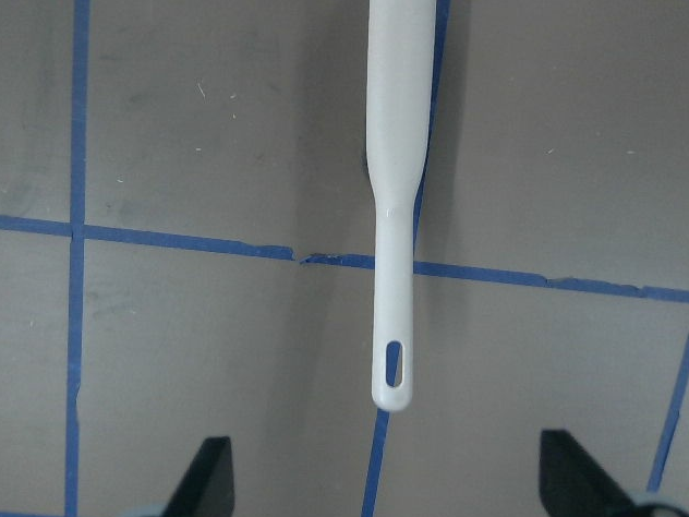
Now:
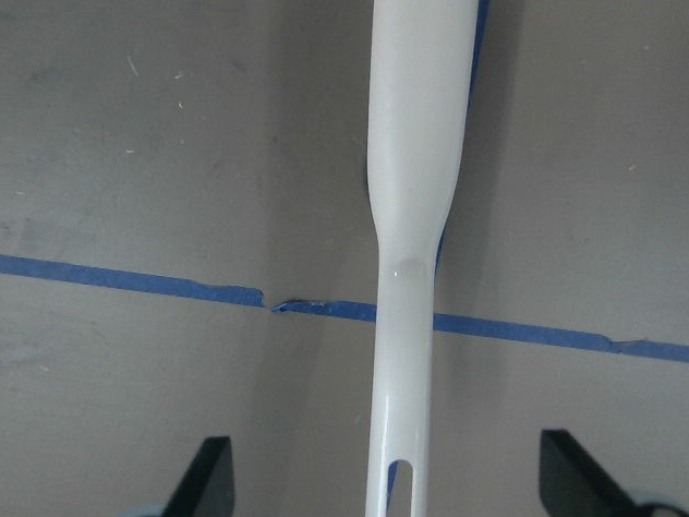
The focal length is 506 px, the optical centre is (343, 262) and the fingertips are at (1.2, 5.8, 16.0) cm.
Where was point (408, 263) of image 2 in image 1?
[395, 211]
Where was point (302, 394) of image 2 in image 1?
[322, 325]
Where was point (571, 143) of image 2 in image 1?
[506, 136]
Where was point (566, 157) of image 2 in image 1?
[503, 146]
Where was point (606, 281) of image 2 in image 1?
[539, 234]
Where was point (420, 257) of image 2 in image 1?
[403, 207]
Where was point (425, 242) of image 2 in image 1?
[406, 197]
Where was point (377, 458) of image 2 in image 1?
[379, 342]
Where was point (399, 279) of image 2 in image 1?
[389, 221]
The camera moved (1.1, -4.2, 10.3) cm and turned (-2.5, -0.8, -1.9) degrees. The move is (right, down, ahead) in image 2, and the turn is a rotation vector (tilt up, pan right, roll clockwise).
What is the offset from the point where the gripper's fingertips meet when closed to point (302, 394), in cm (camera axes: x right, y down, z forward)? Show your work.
Match in image 1: (322, 325)
Lens distortion: small
Without the rotation = (322, 325) rotated by (2.5, 0.8, 1.9) degrees = (327, 302)
Shift in y = 302 - 394 = -92 px
Pixels from centre = 302 - 262 = 40 px
Depth = (focal length * move down - pixels from centre * move ahead) / shift = (506 * (-4.2) - 40 * 10.3) / (-92) = (-2125.2 - 412) / (-92) = -2537.2 / (-92) = 27.6 cm
Right of the camera = (x - centre x) * depth / focal length = (302 - 343) * 27.6 / 506 = -2.2 cm
Down from the camera = (y - centre y) * depth / focal length = (394 - 262) * 27.6 / 506 = 7.2 cm
From the fingertips = (right, down, depth) - fingertips = (-2.2, 7.2, 27.6) - (1.2, 5.8, 16.0) = (-3.4, 1.4, 11.6) cm
Between the fingers? no
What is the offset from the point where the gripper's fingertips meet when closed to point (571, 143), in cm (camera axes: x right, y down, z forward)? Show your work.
Match in image 1: (506, 136)
Lens distortion: small
Without the rotation = (506, 136) rotated by (2.5, 0.8, 1.9) degrees = (520, 117)
Shift in x = 520 - 571 = -51 px
Pixels from centre = 520 - 343 = 177 px
Depth = (focal length * move right - pixels from centre * move ahead) / shift = (506 * 1.1 - 177 * 10.3) / (-51) = (556.6 - 1823.1) / (-51) = -1266.5 / (-51) = 24.8 cm
Right of the camera = (x - centre x) * depth / focal length = (571 - 343) * 24.8 / 506 = 11.2 cm
Down from the camera = (y - centre y) * depth / focal length = (143 - 262) * 24.8 / 506 = -5.8 cm
From the fingertips = (right, down, depth) - fingertips = (11.2, -5.8, 24.8) - (1.2, 5.8, 16.0) = (10.0, -11.6, 8.8) cm
Between the fingers? no
